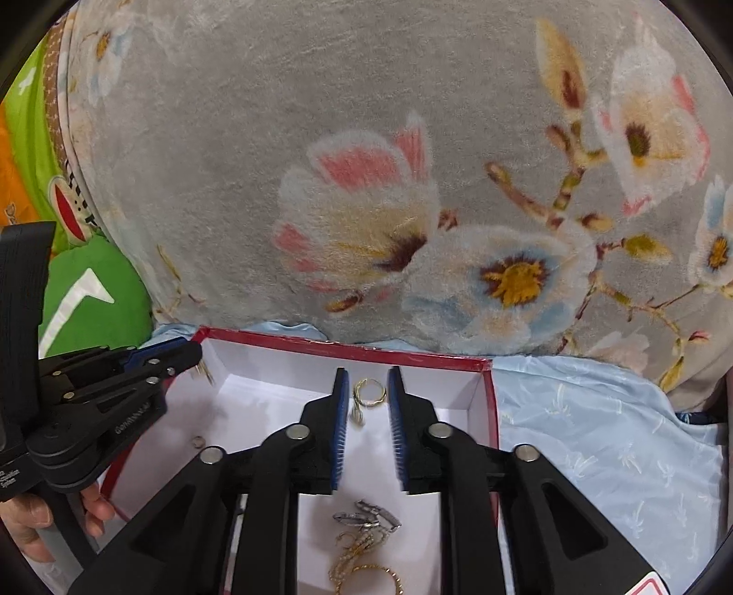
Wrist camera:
**Could you estimate how far the spot at pixel x=374, y=526 is from the camera (meters)? A rough figure will do. Use a full sentence.**
The camera is separated from the spot at pixel x=374, y=526 by 0.19 metres.

**In this picture, how far from the camera is the spot at pixel x=306, y=247 (meters)? A rough figure will do. Use a full sentence.**
Seen from the camera, the spot at pixel x=306, y=247 lies at a depth of 0.29 metres.

**Find the distance between the spot at pixel x=576, y=436 and the camera. I need it in meters. A rough figure will do. Use a full sentence.**
The estimated depth of the spot at pixel x=576, y=436 from the camera is 0.23 metres.

**depth of the spot at pixel x=359, y=226
I need it in meters. A rough figure will do. Use a full sentence.**
The z-distance from the camera to the spot at pixel x=359, y=226 is 0.26 metres.

